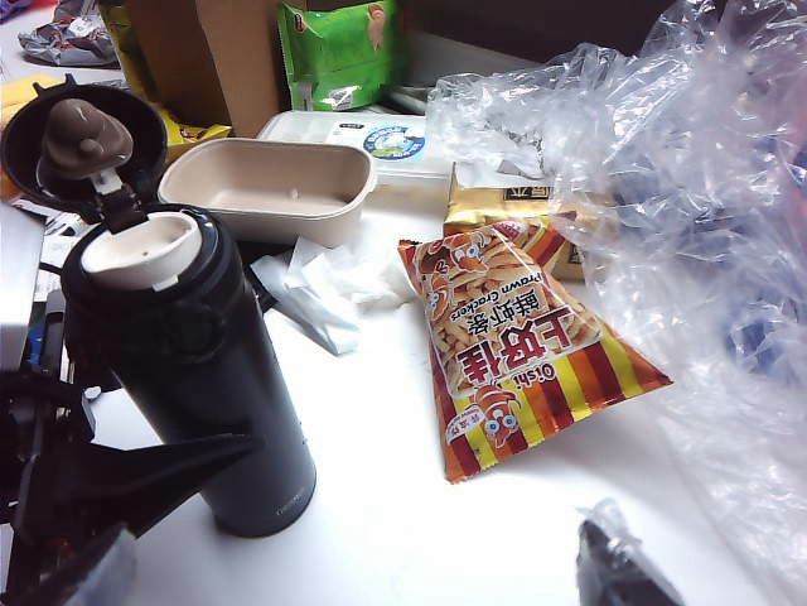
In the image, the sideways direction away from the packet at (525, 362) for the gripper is left.
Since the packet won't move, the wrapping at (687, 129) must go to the left in the image to meet it.
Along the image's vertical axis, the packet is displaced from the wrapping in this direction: down.
